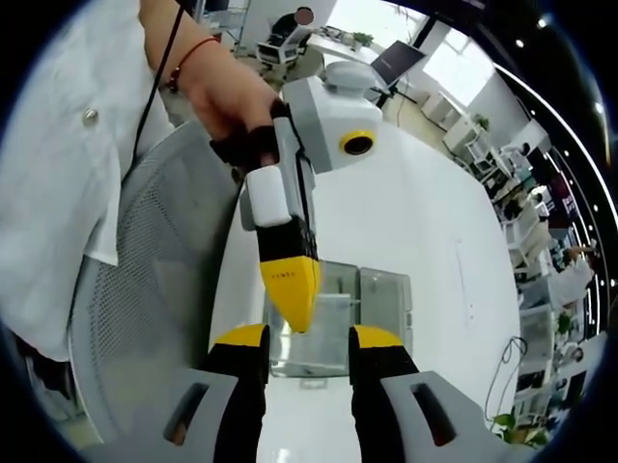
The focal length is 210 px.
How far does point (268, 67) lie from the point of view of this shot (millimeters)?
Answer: 1869 millimeters
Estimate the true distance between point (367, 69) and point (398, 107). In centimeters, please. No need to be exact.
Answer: 403 centimeters
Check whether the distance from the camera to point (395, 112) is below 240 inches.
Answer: yes
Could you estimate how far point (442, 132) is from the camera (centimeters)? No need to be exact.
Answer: 340 centimeters
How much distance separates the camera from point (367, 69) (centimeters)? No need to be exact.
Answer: 10 centimeters
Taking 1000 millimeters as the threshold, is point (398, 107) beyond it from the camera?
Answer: yes
